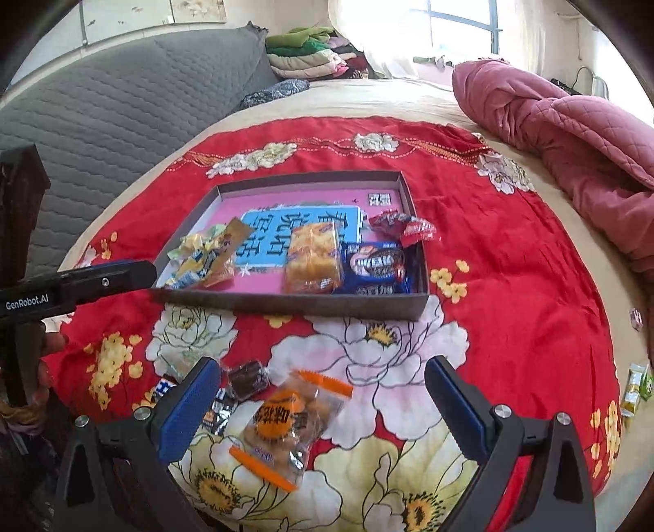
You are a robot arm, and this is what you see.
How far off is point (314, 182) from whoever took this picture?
Estimated at 35.8 cm.
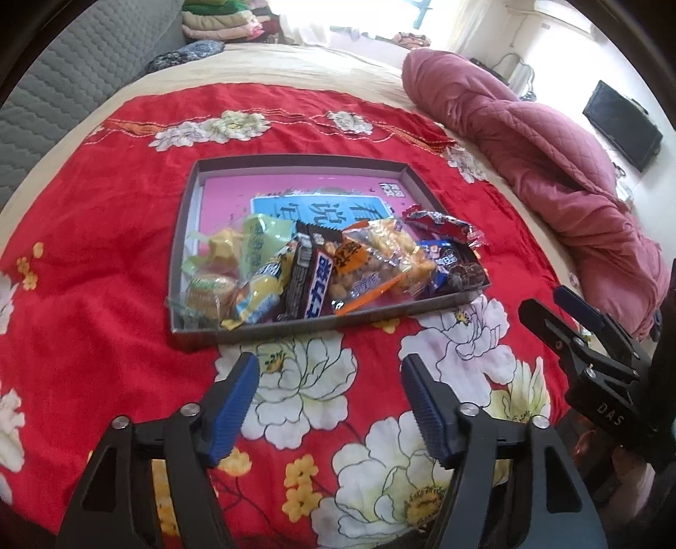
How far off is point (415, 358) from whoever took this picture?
Estimated at 10.8 cm.
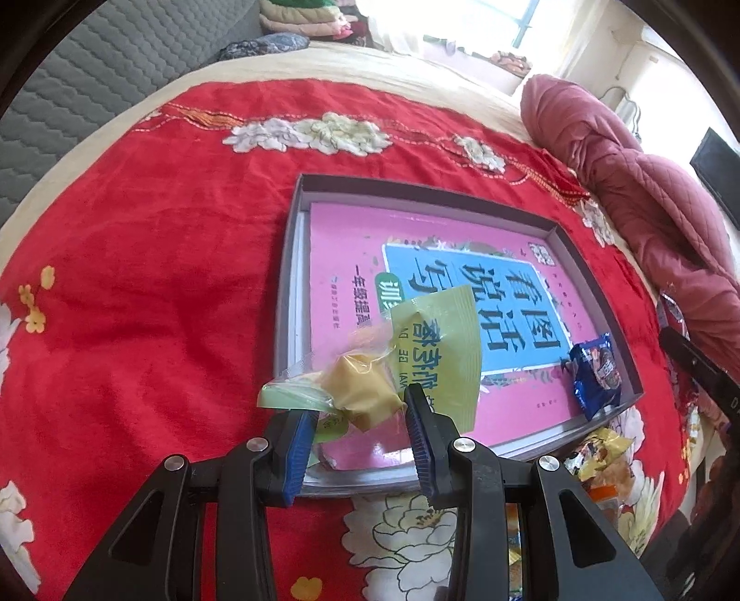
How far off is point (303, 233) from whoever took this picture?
Estimated at 20.8 cm.
